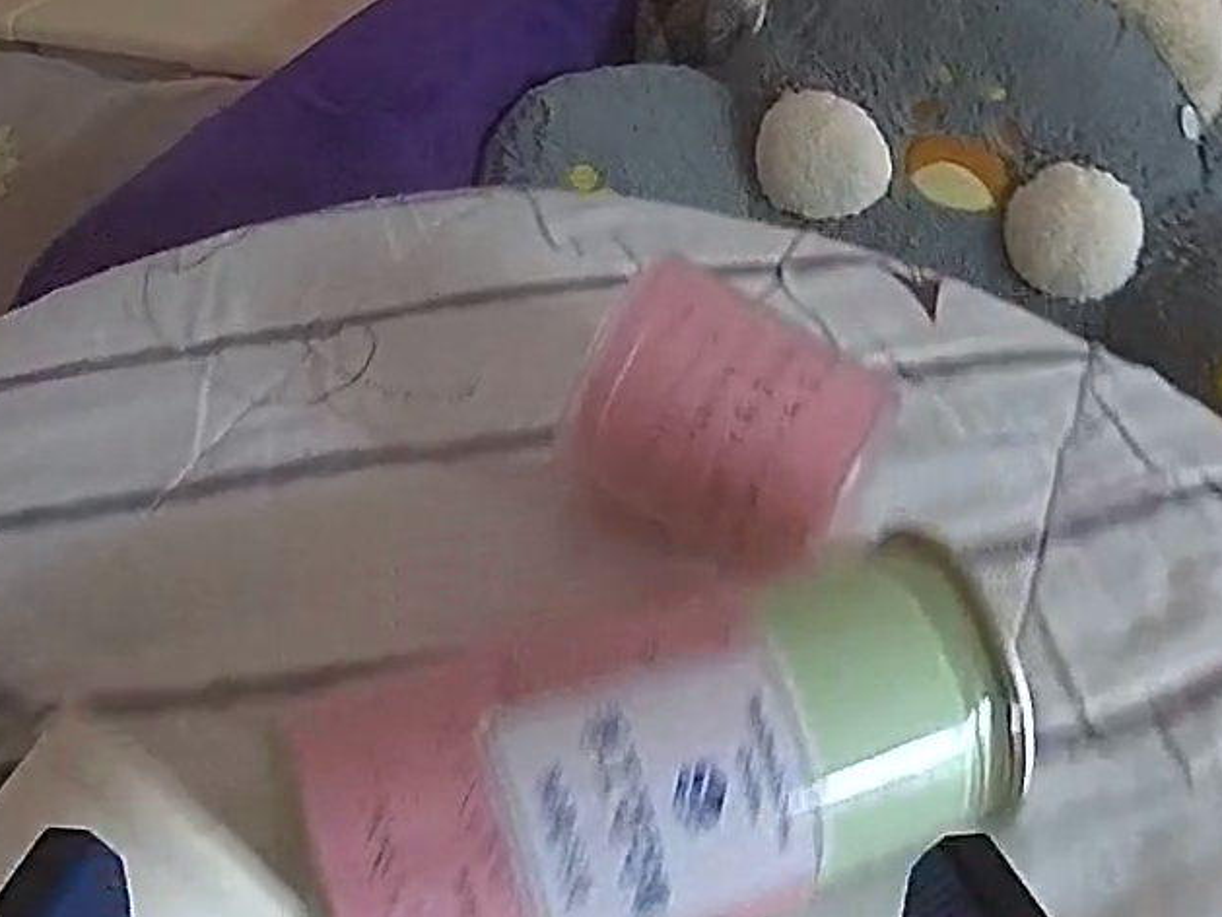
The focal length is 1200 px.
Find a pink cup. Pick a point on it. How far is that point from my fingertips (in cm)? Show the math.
Where the fingertips would meet: at (518, 870), depth ≈ 12.9 cm
Pink cup: at (721, 422), depth ≈ 27.3 cm
Forward = object depth − fingertip depth = 27.3 − 12.9 = 14.4 cm
Right of the fingertips ≈ 4.8 cm
Down from the fingertips ≈ -6.3 cm
Distance = √(forward² + right² + down²) = √(14.4² + 4.8² + (-6.3)²) = 16.4 cm
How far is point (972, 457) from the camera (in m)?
0.323
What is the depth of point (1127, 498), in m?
0.310
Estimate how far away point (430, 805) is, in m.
0.193
